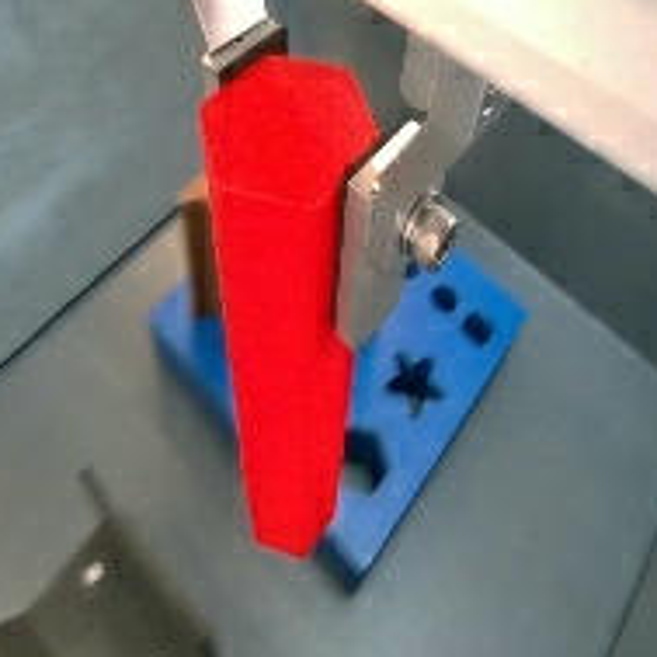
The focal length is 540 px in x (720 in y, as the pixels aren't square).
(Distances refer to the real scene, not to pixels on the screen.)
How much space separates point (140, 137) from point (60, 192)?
89 mm

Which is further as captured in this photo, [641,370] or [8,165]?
[641,370]

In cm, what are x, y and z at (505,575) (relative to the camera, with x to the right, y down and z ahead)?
(13.7, 14.5, 43.0)

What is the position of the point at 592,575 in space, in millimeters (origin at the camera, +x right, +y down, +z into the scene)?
(207, 146, 438)

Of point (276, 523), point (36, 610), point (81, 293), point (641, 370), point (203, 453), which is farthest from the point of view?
point (641, 370)

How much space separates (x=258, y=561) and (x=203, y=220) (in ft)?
0.649

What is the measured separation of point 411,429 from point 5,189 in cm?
37.8

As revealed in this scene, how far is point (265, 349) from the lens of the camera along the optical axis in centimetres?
13.9

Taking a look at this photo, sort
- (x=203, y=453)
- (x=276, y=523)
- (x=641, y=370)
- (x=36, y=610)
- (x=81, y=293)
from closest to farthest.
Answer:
(x=276, y=523)
(x=36, y=610)
(x=203, y=453)
(x=81, y=293)
(x=641, y=370)

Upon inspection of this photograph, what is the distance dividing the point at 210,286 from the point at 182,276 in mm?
113

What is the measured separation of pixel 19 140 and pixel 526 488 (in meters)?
0.492

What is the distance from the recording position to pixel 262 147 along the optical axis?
0.115 m

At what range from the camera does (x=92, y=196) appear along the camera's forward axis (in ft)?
1.629

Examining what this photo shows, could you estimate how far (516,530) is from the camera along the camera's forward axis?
447 millimetres

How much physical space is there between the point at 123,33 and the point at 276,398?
46.7cm

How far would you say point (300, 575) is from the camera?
0.410m

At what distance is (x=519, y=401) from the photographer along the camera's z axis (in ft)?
1.637

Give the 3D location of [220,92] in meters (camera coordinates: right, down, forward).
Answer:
(-0.025, -0.041, 0.125)

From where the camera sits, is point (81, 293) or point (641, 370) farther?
point (641, 370)

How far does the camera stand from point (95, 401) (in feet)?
1.477

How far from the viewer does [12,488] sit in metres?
0.409

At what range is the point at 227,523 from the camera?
0.421m

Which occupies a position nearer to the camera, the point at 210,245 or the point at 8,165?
the point at 210,245
